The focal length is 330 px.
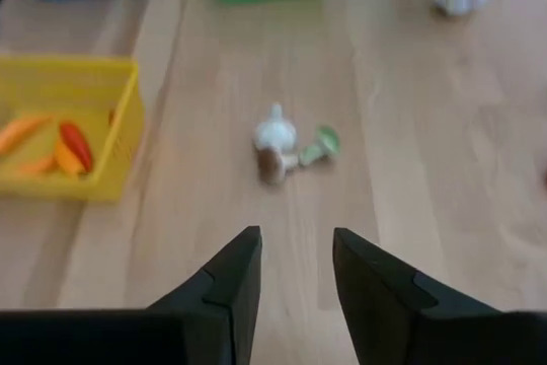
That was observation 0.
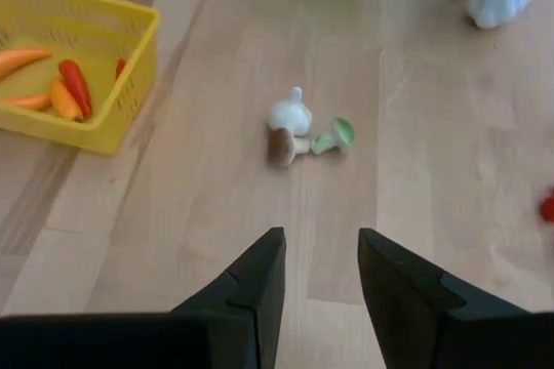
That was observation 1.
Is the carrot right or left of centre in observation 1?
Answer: Left
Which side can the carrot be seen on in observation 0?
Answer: Left
